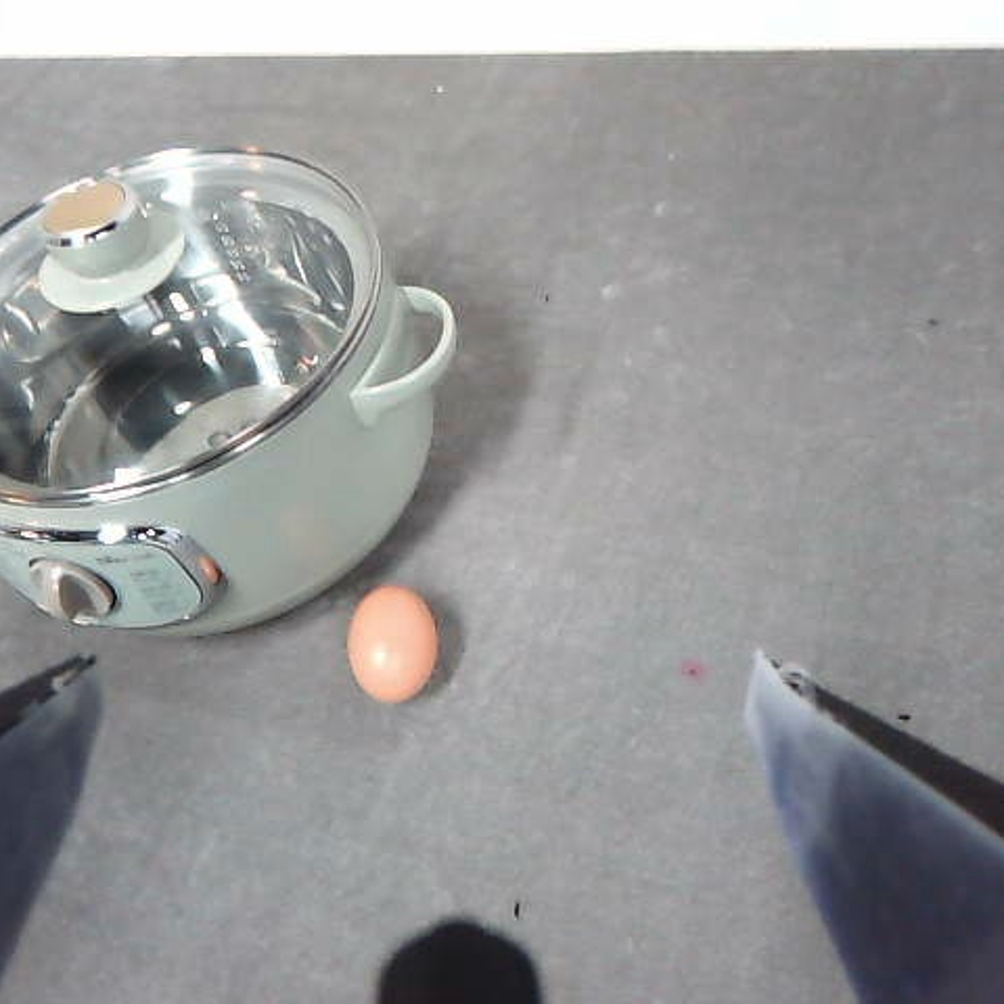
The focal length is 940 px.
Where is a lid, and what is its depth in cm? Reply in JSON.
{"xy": [51, 375], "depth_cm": 52.4}
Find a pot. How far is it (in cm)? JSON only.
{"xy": [168, 385], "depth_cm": 56.4}
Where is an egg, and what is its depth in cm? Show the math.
Pixel: (392, 636)
Edge pixels: (393, 586), (393, 701)
Size in pixels = 701 - 586 = 115 px
Actual size ≈ 5.5 cm
Distance = focal length · actual size / size in pixels = 940 · 5.5 / 115 = 45.0 cm
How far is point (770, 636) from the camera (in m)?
0.443
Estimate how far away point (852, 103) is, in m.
0.662
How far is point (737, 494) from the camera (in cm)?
49.2
